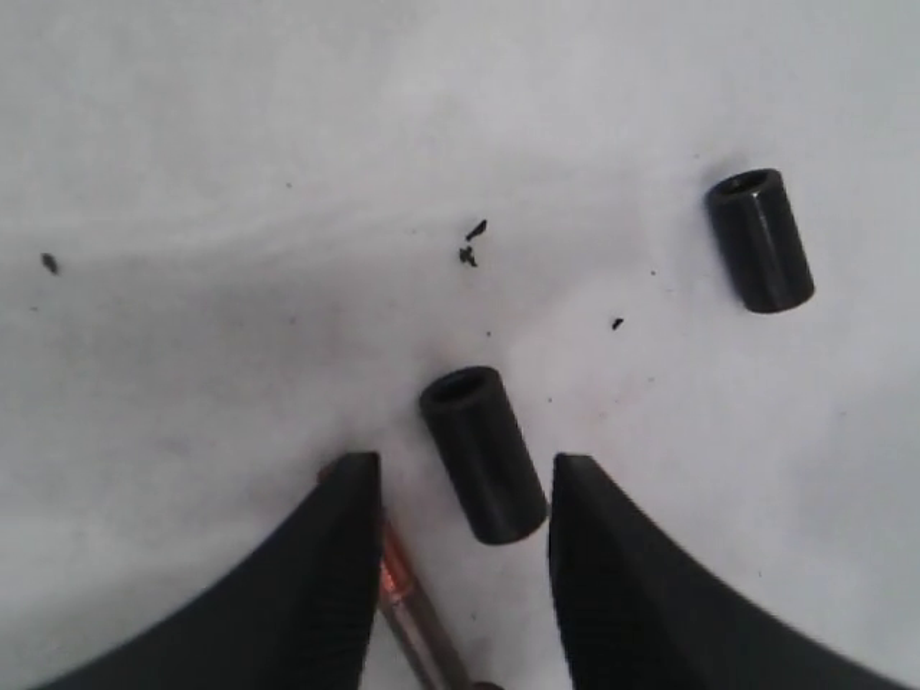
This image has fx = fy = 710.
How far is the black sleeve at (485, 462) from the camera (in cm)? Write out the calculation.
Physical span ~ 3.7 cm
Opposite edges: (452, 373), (515, 543)
Span in the image = sqrt((515 - 452)**2 + (543 - 373)**2) = 181 px
Depth = focal length * physical span / span in the image = 710 * 3.7 / 181 = 14.5 cm
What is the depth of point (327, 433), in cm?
13.9
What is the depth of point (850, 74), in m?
0.203
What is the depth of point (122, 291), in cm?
11.8
